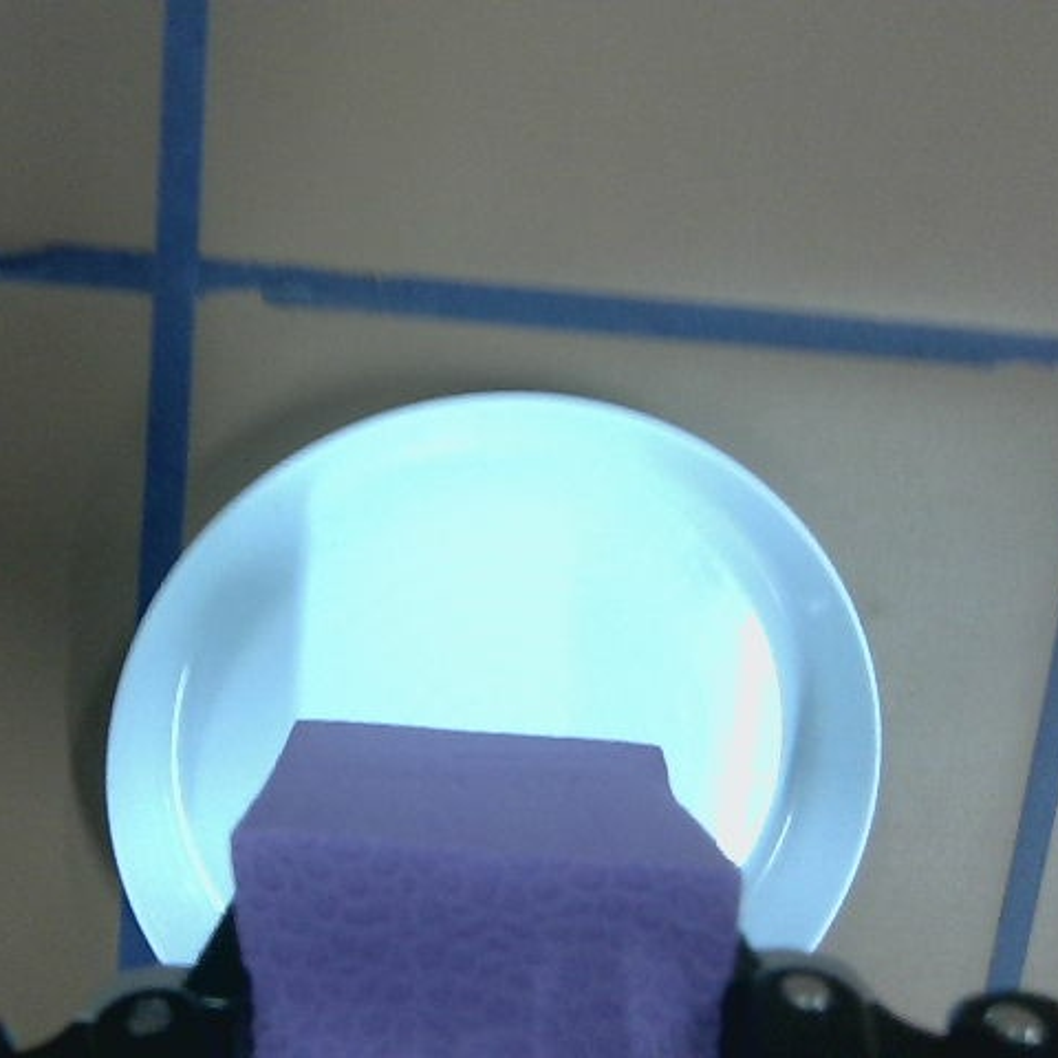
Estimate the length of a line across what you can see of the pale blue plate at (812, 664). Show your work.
True size ≈ 18.7 cm
Edge pixels: (120, 683), (871, 667)
Size in pixels = √((871 − 120)² + (683 − 667)²) = 751 px
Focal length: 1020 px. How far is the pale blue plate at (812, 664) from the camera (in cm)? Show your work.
Distance from the camera = focal length × true size ÷ size in pixels = 1020 × 18.7 ÷ 751 = 25.4 cm
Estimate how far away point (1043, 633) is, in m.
0.27
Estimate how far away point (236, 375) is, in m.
0.25
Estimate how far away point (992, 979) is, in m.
0.29
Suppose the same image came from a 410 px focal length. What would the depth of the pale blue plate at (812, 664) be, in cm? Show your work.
Distance from the camera = focal length × true size ÷ size in pixels = 410 × 18.7 ÷ 751 = 10.2 cm
